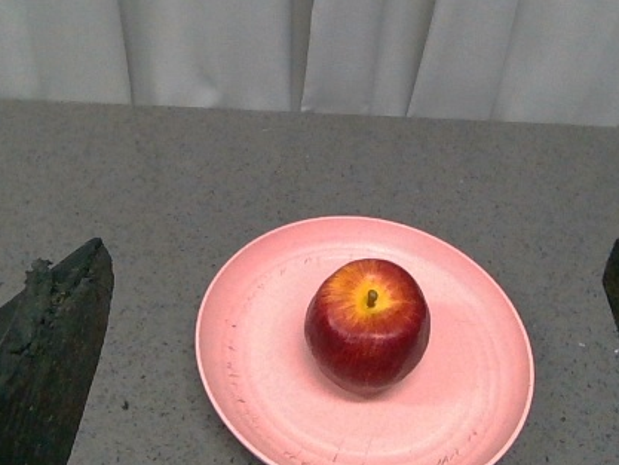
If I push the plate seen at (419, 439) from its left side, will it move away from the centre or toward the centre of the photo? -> away from the centre
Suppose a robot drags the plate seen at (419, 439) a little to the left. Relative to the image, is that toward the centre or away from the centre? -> toward the centre
